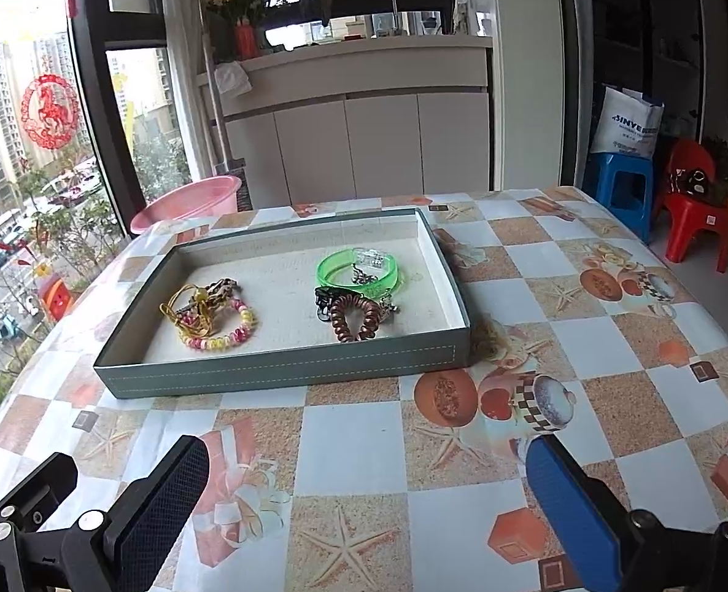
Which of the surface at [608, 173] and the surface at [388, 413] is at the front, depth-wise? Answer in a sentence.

Measured from the camera, the closer of the surface at [608, 173] and the surface at [388, 413] is the surface at [388, 413].

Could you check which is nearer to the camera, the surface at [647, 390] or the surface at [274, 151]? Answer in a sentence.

From the camera's viewpoint, the closer of the surface at [647, 390] and the surface at [274, 151] is the surface at [647, 390].

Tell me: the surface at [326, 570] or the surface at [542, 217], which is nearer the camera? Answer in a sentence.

Comparing the surface at [326, 570] with the surface at [542, 217], the nearer to the camera is the surface at [326, 570].

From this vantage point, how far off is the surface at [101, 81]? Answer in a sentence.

From where the picture was taken, the surface at [101, 81] is about 33.6 in away.

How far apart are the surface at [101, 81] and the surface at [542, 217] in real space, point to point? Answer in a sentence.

From the surface at [101, 81] to the surface at [542, 217] it is 51.1 in.

